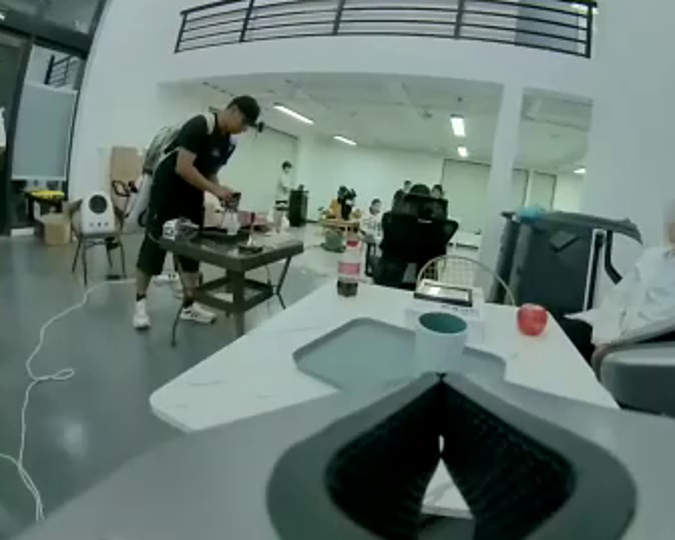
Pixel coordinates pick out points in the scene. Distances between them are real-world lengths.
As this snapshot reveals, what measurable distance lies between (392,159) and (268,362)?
5688mm

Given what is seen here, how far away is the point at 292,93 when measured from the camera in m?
4.426

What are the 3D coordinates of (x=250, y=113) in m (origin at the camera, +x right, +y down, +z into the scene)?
(-0.598, -0.962, 1.824)

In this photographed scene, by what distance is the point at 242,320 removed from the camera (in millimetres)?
1716

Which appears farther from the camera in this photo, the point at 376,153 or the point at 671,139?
the point at 376,153

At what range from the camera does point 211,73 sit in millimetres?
3928

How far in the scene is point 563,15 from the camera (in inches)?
76.37

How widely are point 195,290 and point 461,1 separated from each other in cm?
377.9

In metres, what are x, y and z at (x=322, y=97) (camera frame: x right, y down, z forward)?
(-0.356, -2.652, 4.365)

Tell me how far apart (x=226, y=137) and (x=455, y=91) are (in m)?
2.570

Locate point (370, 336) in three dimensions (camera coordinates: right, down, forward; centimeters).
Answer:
(6.7, 14.3, 65.3)

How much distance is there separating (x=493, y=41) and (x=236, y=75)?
3.362 metres

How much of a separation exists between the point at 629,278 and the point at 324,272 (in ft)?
11.464

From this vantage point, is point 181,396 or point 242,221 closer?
point 181,396

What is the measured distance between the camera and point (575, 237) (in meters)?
1.149

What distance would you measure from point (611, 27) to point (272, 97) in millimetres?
4978

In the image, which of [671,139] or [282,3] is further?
[282,3]

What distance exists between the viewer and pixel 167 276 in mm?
3057

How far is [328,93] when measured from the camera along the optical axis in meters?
4.102

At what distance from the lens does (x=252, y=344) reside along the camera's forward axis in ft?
1.977

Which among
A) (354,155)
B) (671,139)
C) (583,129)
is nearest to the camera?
(671,139)

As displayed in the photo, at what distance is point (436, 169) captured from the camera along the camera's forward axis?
5266mm

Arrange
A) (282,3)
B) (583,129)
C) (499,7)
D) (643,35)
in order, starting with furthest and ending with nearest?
(282,3)
(583,129)
(499,7)
(643,35)
